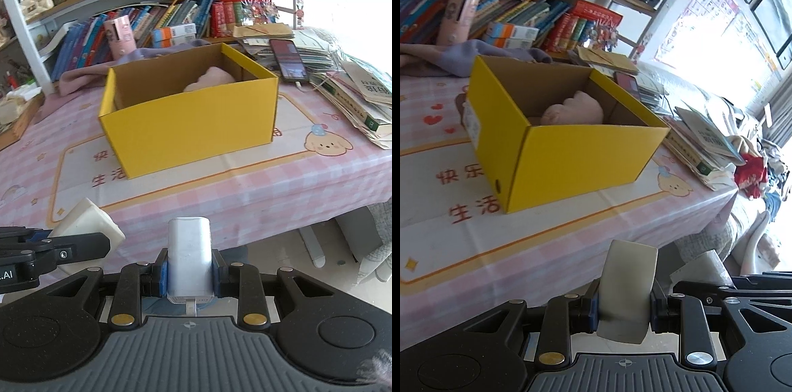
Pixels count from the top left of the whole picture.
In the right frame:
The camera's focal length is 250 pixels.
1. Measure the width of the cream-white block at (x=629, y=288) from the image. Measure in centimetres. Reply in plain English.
About 2.6 cm.
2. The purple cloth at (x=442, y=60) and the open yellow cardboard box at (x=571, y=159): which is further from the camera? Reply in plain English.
The purple cloth is further away.
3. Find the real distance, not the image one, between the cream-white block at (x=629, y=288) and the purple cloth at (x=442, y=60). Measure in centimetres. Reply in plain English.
The distance is about 58.2 cm.
